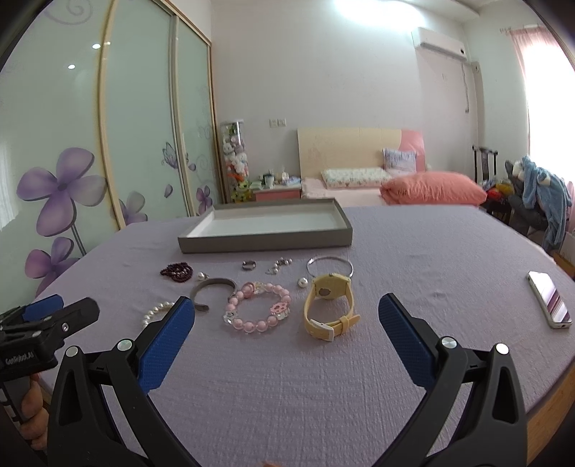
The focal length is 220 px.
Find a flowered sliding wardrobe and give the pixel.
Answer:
(54, 162)

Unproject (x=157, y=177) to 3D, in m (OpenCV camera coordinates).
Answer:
(-0.838, -0.364, 1.231)

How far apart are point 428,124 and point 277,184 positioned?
6.566 feet

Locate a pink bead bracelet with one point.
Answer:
[257, 306]

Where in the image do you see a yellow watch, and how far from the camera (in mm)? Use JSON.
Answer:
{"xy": [329, 305], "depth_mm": 243}

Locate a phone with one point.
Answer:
(550, 304)

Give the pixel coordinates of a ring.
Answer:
[249,265]

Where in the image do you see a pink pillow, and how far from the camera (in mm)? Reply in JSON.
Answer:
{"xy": [435, 189], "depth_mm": 1138}

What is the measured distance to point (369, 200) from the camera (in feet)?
5.284

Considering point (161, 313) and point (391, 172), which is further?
point (391, 172)

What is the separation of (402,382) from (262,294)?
7.58 inches

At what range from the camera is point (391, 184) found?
1.441m

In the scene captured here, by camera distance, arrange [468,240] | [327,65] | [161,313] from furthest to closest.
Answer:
[327,65], [468,240], [161,313]

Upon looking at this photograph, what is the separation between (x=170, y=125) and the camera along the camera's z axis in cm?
132.7

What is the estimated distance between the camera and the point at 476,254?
289mm

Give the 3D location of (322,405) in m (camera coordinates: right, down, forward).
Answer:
(0.028, 0.135, 0.134)

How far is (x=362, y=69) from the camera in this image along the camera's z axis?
1878 millimetres

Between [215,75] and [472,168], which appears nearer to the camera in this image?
[215,75]

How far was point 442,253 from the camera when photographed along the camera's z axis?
0.313 m

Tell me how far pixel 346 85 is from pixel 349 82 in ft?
0.165

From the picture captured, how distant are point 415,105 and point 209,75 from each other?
2.388 meters

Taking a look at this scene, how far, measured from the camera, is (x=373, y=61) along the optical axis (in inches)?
71.87

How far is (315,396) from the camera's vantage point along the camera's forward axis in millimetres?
142
